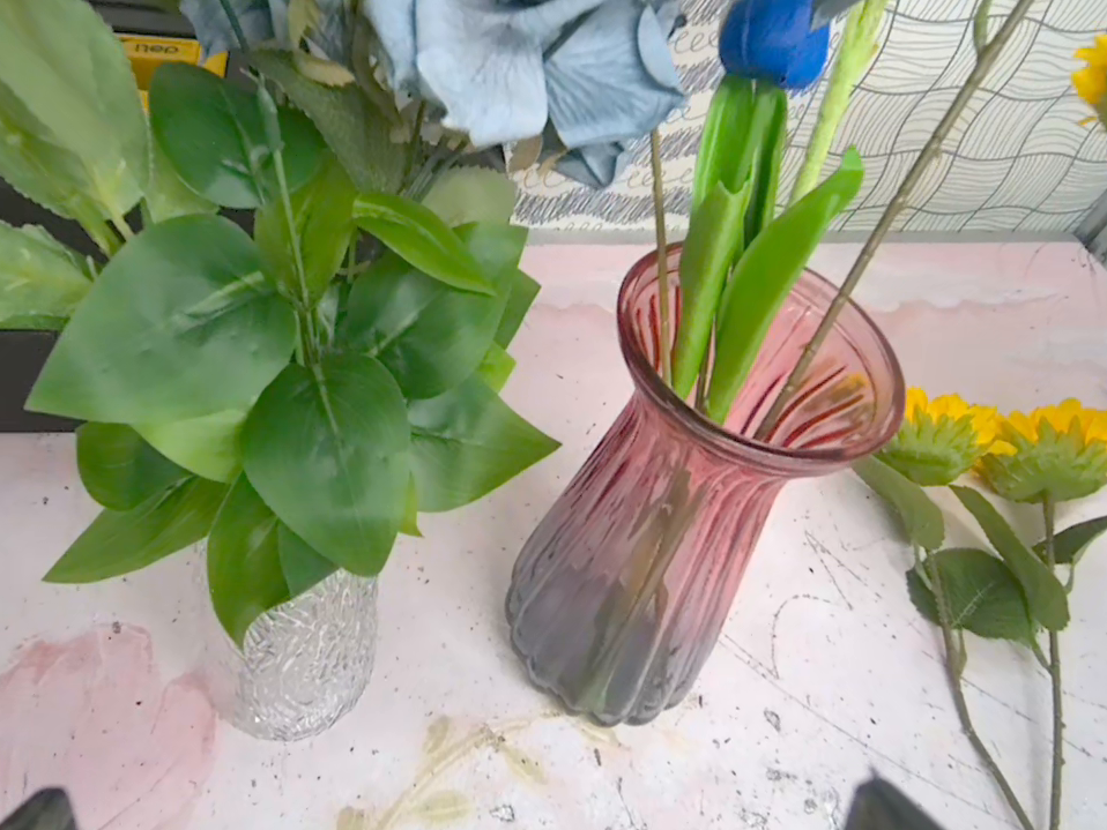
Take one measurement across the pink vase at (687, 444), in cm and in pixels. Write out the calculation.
Actual span ~ 21.0 cm
Endpoints: (519, 656), (821, 278)
Span in pixels = sqrt((821 - 519)**2 + (656 - 278)**2) = 484 px
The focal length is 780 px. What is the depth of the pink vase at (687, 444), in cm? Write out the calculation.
Distance from the camera = focal length * actual span / span in pixels = 780 * 21.0 / 484 = 33.8 cm
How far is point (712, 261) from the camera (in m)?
0.259
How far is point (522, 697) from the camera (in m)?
0.396
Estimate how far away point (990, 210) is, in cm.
75.6
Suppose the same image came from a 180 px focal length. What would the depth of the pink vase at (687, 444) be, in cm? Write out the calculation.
Distance from the camera = focal length * actual span / span in pixels = 180 * 21.0 / 484 = 7.8 cm
